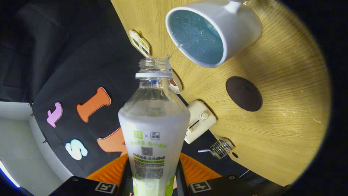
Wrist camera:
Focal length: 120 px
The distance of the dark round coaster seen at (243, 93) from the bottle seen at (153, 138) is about 10.0 in.
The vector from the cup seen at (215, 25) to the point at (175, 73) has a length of 16.4 in.
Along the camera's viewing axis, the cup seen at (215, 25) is 2.5 in out.
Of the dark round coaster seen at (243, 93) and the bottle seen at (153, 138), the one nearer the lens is the bottle.
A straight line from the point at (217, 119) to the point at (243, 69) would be 11.8 in long.
